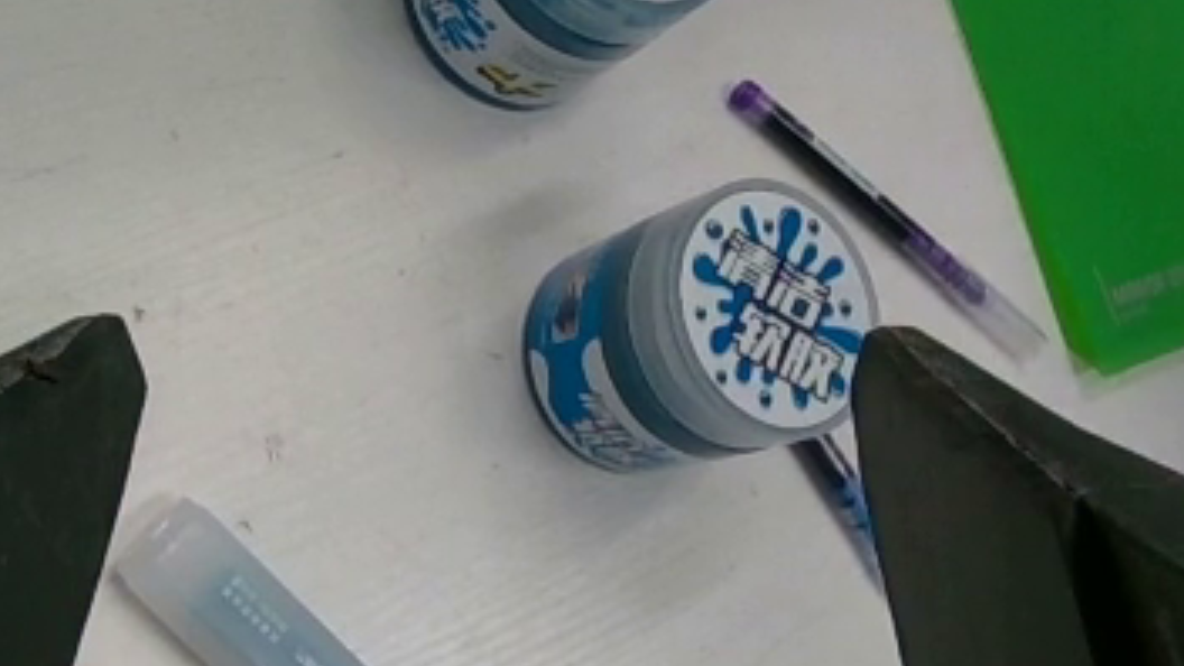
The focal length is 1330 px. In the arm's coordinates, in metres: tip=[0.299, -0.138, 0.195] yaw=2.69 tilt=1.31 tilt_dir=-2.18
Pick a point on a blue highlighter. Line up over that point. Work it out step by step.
Blue highlighter: pixel (200, 580)
Going straight down, the gripper lands at: (120, 536)
Offset right in the image ≈ 0.018 m
Offset up in the image ≈ -0.009 m
Image right, in the arm's axes = (cos(yaw), sin(yaw)) = (cos(2.69), sin(2.69)) = (-0.900, 0.436)
Image up, in the arm's axes = (-sin(yaw), cos(yaw)) = (-0.436, -0.900)
Move = offset right × image right + offset up × image up = 0.018 × (-0.900, 0.436) + (-0.009) × (-0.436, -0.900) = (-0.012, 0.016) m
Target = tip + move = (0.299, -0.138) + (-0.012, 0.016) = (0.287, -0.122) m
Distance to move = √((-0.012)² + 0.016²) = 0.02000 m
Lined up to begin with (within 0.02 m)? 0.02000 ≥ 0.02, so no
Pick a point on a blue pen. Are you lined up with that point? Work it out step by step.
Blue pen: pixel (825, 475)
Going straight down, the gripper lands at: (120, 536)
Offset right in the image ≈ 0.202 m
Offset up in the image ≈ 0.030 m
Image right, in the arm's axes = (cos(yaw), sin(yaw)) = (cos(2.69), sin(2.69)) = (-0.900, 0.436)
Image up, in the arm's axes = (-sin(yaw), cos(yaw)) = (-0.436, -0.900)
Move = offset right × image right + offset up × image up = 0.202 × (-0.900, 0.436) + 0.030 × (-0.436, -0.900) = (-0.195, 0.061) m
Target = tip + move = (0.299, -0.138) + (-0.195, 0.061) = (0.104, -0.077) m
Distance to move = √((-0.195)² + 0.061²) = 0.204 m
Lined up (within 0.02 m)? 0.204 ≥ 0.02, so no
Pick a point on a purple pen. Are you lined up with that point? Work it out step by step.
Purple pen: pixel (1000, 317)
Going straight down, the gripper lands at: (120, 536)
Offset right in the image ≈ 0.286 m
Offset up in the image ≈ 0.092 m
Image right, in the arm's axes = (cos(yaw), sin(yaw)) = (cos(2.69), sin(2.69)) = (-0.900, 0.436)
Image up, in the arm's axes = (-sin(yaw), cos(yaw)) = (-0.436, -0.900)
Move = offset right × image right + offset up × image up = 0.286 × (-0.900, 0.436) + 0.092 × (-0.436, -0.900) = (-0.298, 0.042) m
Target = tip + move = (0.299, -0.138) + (-0.298, 0.042) = (0.001, -0.096) m
Distance to move = √((-0.298)² + 0.042²) = 0.301 m
Lined up (within 0.02 m)? 0.301 ≥ 0.02, so no
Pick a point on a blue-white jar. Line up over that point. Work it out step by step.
Blue-white jar: pixel (701, 334)
Going straight down, the gripper lands at: (120, 536)
Offset right in the image ≈ 0.110 m
Offset up in the image ≈ 0.044 m
Image right, in the arm's axes = (cos(yaw), sin(yaw)) = (cos(2.69), sin(2.69)) = (-0.900, 0.436)
Image up, in the arm's axes = (-sin(yaw), cos(yaw)) = (-0.436, -0.900)
Move = offset right × image right + offset up × image up = 0.110 × (-0.900, 0.436) + 0.044 × (-0.436, -0.900) = (-0.118, 0.008) m
Target = tip + move = (0.299, -0.138) + (-0.118, 0.008) = (0.181, -0.130) m
Distance to move = √((-0.118)² + 0.008²) = 0.118 m
Lined up to begin with (within 0.02 m)? 0.118 ≥ 0.02, so no
